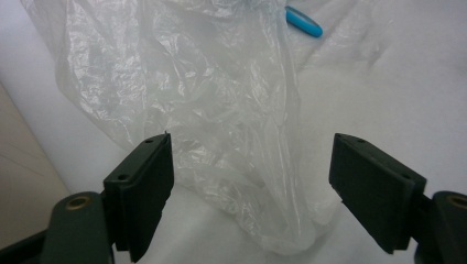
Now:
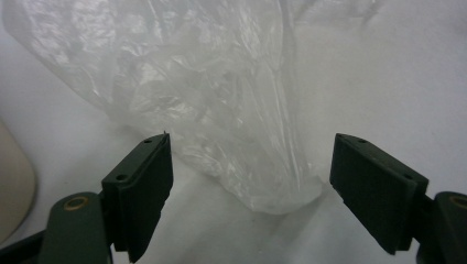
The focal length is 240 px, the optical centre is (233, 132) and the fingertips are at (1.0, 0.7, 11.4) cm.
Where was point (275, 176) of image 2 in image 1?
[285, 216]
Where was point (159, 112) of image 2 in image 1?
[182, 154]
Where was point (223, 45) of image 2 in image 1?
[236, 98]
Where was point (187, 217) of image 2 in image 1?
[206, 252]
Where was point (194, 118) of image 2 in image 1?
[212, 159]
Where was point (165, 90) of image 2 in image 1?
[187, 134]
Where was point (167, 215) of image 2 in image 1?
[188, 249]
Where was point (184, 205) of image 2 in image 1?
[204, 240]
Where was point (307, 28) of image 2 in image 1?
[314, 71]
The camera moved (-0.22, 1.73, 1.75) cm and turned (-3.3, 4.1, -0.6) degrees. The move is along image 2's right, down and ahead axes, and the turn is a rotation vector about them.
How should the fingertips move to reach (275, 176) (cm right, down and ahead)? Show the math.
Same point in image 1: (285, 216)
Lens distortion: small
With the camera's turn undone = (285, 216) rotated by (3.3, -4.1, 0.6) degrees = (266, 200)
Disparity in y = 200 − 176 = 24 px
Pixels from centre = 200 − 132 = 68 px
Depth = (focal length × move down − pixels from centre × move ahead) / disparity = (240 × 1.73 − 68 × 1.75) / 24 = (415.2 − 119) / 24 = 296.2 / 24 = 12.3 cm
Right of the camera = (x − centre x) × depth / focal length = (275 − 233) × 12.3 / 240 = 2.2 cm
Down from the camera = (y − centre y) × depth / focal length = (176 − 132) × 12.3 / 240 = 2.3 cm
From the fingertips = (right, down, depth) − fingertips = (2.2, 2.3, 12.3) − (1.0, 0.7, 11.4) = (1.2, 1.6, 0.9) cm
Would closing now pinch that exact spot? maybe
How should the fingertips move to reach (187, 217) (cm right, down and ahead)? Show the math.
Same point in image 1: (206, 252)
Lens distortion: small
With the camera's turn undone = (206, 252) rotated by (3.3, -4.1, 0.6) degrees = (188, 236)
Disparity in y = 236 − 217 = 19 px
Pixels from centre = 236 − 132 = 104 px
Depth = (focal length × move down − pixels from centre × move ahead) / disparity = (240 × 1.73 − 104 × 1.75) / 19 = (415.2 − 182) / 19 = 233.2 / 19 = 12.3 cm
Right of the camera = (x − centre x) × depth / focal length = (187 − 233) × 12.3 / 240 = -2.4 cm
Down from the camera = (y − centre y) × depth / focal length = (217 − 132) × 12.3 / 240 = 4.4 cm
From the fingertips = (right, down, depth) − fingertips = (-2.4, 4.4, 12.3) − (1.0, 0.7, 11.4) = (-3.4, 3.7, 0.9) cm
Would closing now pinch that exact spot? no
